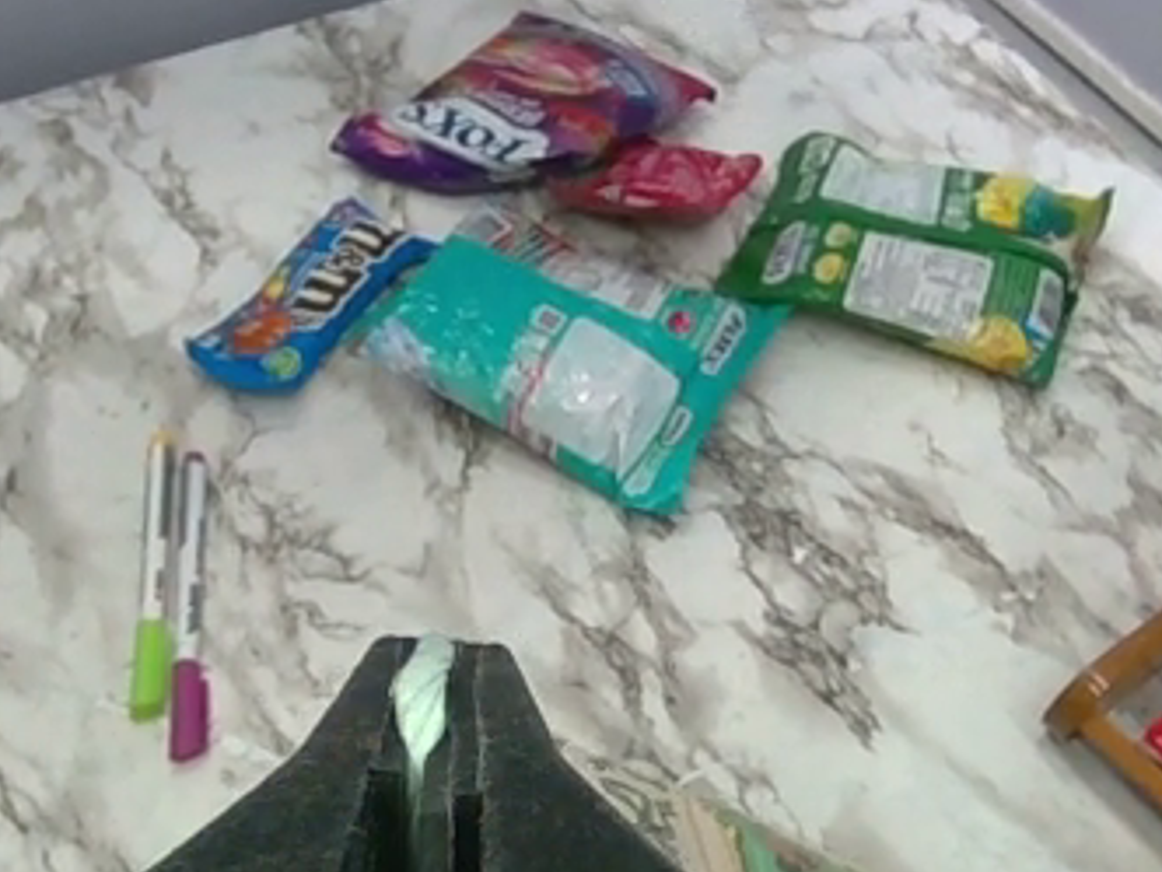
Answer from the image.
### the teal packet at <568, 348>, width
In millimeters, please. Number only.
143

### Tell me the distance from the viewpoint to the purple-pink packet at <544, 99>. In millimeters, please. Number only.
708

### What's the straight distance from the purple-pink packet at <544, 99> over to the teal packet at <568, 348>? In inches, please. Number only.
7.1

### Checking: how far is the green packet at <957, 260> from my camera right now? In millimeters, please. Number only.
640

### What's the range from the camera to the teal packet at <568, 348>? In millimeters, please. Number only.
593

